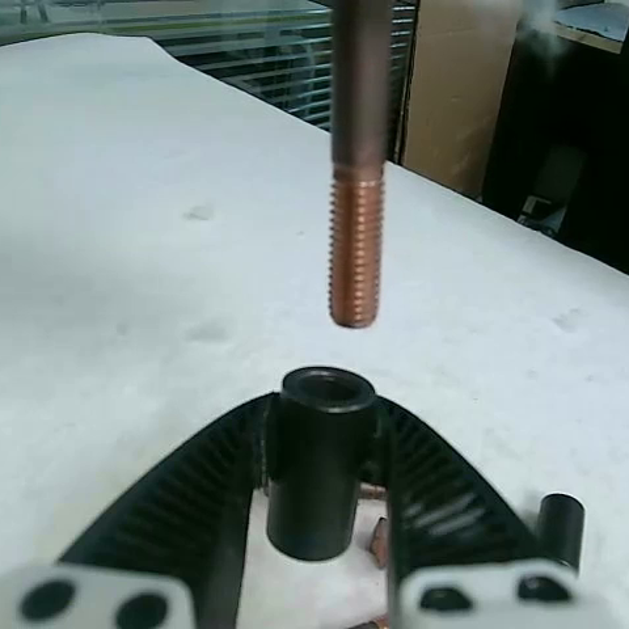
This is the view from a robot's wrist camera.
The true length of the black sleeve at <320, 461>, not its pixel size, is 43mm.
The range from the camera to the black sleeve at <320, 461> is 122mm.
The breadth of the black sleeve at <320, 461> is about 20mm.
